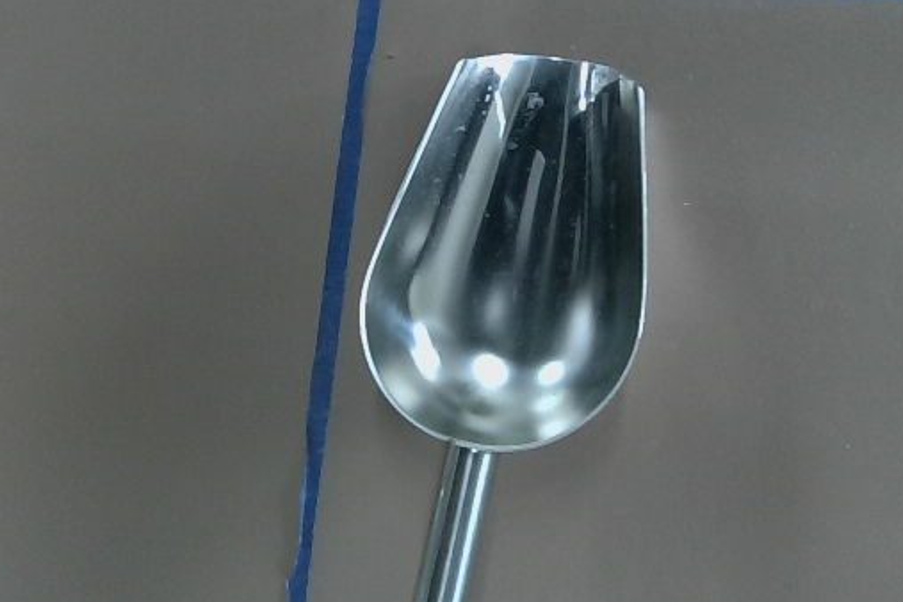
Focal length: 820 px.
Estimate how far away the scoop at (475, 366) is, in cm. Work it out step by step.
Physical size ≈ 8.9 cm
Opposite edges: (369, 366), (627, 366)
Size in pixels = 627 − 369 = 258 px
Distance = focal length × physical size ÷ size in pixels = 820 × 8.9 ÷ 258 = 28.3 cm
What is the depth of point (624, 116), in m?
0.305
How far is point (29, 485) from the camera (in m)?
0.372
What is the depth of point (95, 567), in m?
0.363
